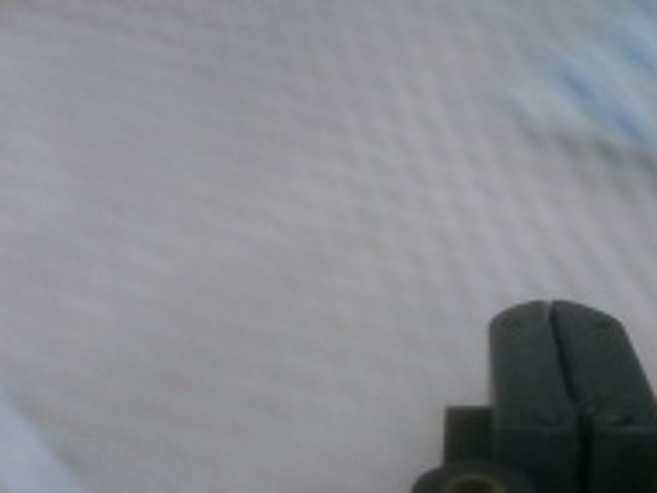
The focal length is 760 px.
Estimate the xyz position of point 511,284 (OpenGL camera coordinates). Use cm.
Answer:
(3.6, -0.8, -14.7)

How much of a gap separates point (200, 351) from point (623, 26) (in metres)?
0.115

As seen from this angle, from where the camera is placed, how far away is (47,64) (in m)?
0.190

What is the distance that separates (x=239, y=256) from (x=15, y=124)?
6.2cm

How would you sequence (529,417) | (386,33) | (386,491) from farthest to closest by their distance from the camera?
(386,33)
(386,491)
(529,417)

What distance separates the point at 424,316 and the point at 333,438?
0.095 feet

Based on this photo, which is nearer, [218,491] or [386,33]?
[218,491]

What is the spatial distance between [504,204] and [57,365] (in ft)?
0.306

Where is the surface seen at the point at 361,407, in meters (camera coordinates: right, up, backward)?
(0.006, -0.030, -0.142)

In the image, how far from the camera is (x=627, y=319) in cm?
13.9

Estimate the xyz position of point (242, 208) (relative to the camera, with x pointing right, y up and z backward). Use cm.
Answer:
(-1.7, 0.8, -16.5)

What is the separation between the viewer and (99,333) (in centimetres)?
15.9

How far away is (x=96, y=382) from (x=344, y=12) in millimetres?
97

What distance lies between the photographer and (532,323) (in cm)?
9.5

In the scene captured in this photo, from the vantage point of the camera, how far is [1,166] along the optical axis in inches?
7.09

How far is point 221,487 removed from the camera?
141mm

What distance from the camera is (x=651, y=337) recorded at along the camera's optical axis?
0.448 feet

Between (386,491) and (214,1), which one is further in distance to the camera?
(214,1)

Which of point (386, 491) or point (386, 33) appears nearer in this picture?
point (386, 491)

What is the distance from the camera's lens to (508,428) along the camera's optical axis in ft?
0.242

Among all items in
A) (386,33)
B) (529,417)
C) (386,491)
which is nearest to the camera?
(529,417)

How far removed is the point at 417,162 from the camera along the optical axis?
162mm

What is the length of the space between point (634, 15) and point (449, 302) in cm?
8.0
